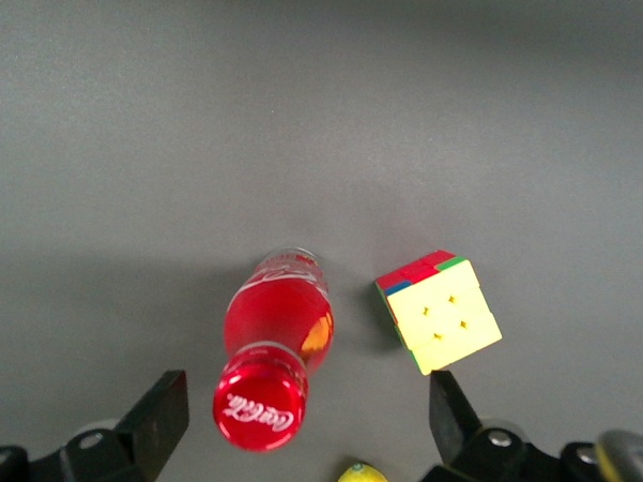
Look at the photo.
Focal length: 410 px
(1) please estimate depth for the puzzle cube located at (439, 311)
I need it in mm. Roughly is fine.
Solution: 252 mm
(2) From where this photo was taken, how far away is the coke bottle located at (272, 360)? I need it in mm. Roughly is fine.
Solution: 131 mm
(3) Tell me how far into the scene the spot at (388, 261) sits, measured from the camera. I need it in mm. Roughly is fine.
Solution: 303 mm
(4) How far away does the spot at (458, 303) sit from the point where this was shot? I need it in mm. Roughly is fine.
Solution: 252 mm
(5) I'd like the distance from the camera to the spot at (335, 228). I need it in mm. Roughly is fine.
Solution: 299 mm
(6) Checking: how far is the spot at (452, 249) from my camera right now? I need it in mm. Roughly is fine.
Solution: 304 mm
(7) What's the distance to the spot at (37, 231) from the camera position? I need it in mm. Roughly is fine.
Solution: 293 mm
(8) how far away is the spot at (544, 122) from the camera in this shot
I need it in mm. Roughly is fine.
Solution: 296 mm
